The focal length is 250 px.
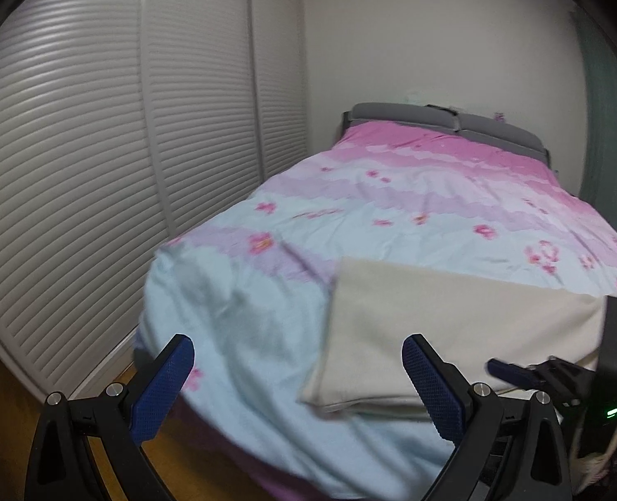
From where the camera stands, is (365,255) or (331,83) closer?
(365,255)

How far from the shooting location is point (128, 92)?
65.6 centimetres

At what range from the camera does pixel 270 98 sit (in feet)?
5.429

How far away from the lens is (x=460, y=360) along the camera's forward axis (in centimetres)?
22.1

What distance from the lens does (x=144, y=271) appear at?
92.4 centimetres

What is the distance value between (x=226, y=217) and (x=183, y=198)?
673 mm

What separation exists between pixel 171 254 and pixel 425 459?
1.607 feet

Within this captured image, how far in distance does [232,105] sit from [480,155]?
5.074 feet

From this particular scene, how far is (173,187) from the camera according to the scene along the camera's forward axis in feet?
3.341

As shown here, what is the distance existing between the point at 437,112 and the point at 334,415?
2.229 m

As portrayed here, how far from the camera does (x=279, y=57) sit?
1.617 meters

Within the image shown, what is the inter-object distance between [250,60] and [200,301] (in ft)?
5.511

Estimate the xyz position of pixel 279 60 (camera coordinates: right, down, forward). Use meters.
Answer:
(-0.212, -1.552, 1.624)

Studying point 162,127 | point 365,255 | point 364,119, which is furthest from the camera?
point 364,119

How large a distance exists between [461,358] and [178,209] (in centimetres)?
119.4

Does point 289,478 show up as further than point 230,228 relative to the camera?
No

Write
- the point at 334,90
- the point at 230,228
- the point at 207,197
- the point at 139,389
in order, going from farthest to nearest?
1. the point at 334,90
2. the point at 207,197
3. the point at 230,228
4. the point at 139,389

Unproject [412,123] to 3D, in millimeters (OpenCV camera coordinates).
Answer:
(836, -1026, 1738)

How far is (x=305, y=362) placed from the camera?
282 mm

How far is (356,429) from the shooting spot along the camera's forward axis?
20.8 cm

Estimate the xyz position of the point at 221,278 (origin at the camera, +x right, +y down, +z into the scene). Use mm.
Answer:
(-136, 43, 379)

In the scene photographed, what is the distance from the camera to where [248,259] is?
1.394ft

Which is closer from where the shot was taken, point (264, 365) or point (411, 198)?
point (264, 365)
